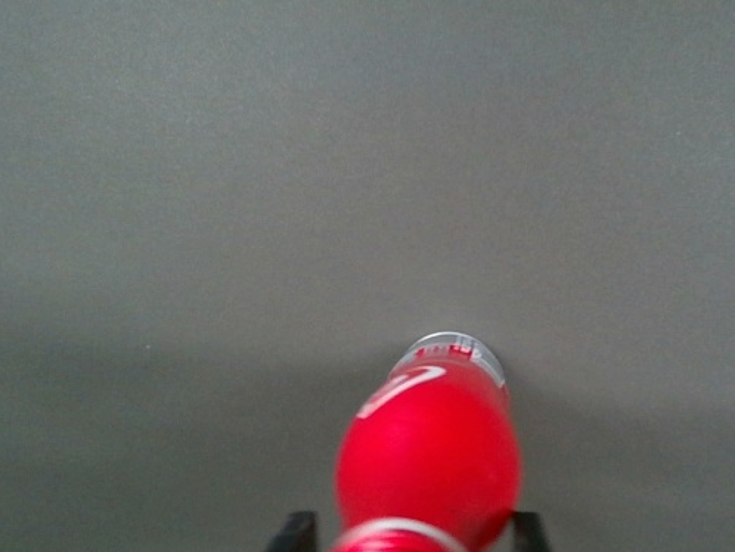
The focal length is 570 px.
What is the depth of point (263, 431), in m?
0.270
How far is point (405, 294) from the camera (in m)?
0.258
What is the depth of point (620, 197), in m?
0.250
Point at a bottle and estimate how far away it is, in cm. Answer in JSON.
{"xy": [428, 456], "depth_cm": 14.2}
